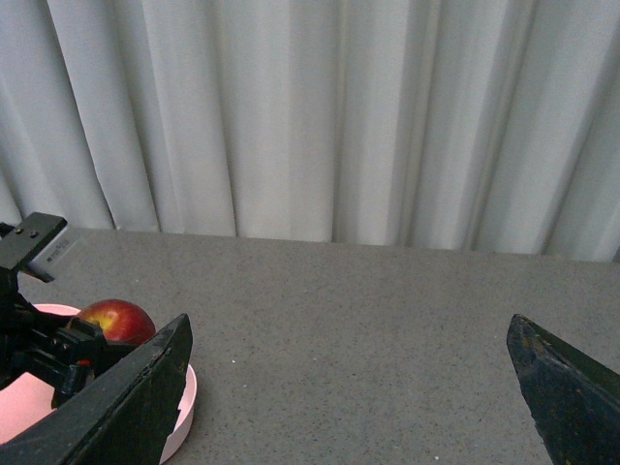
1. Let me know if the plate located at (20, 417) or the apple located at (126, 324) is nearer to the fingertips.
(A) the plate
(B) the apple
B
